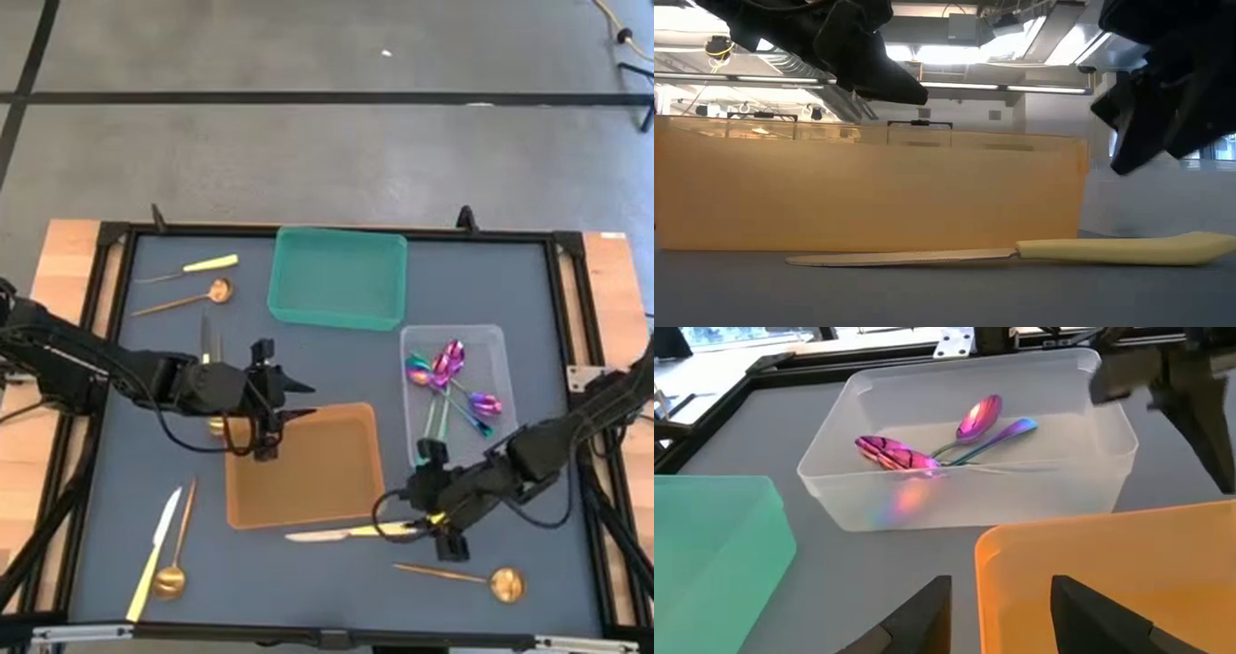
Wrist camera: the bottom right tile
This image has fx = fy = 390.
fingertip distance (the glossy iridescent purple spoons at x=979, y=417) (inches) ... 13
